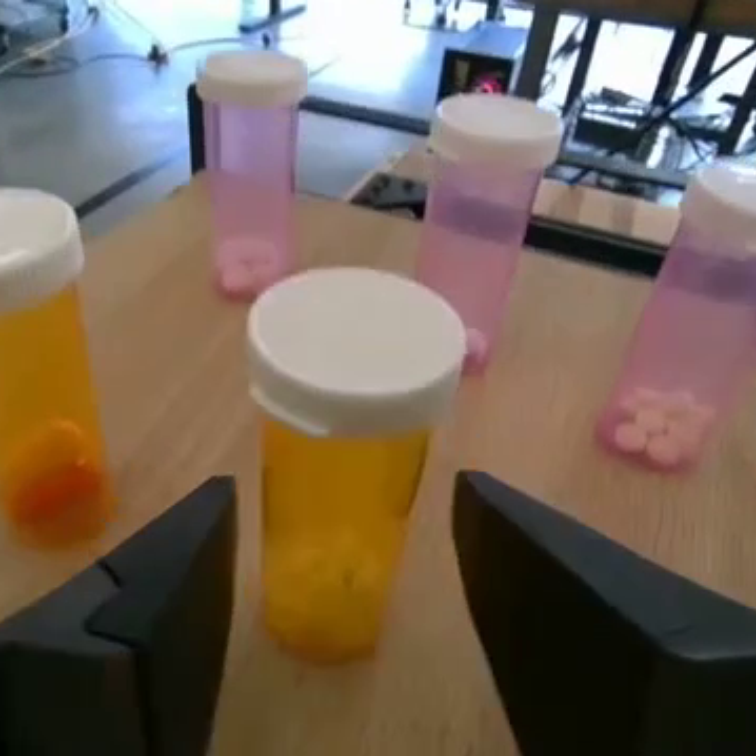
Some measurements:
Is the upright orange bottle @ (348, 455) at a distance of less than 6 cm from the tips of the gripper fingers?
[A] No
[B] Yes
B
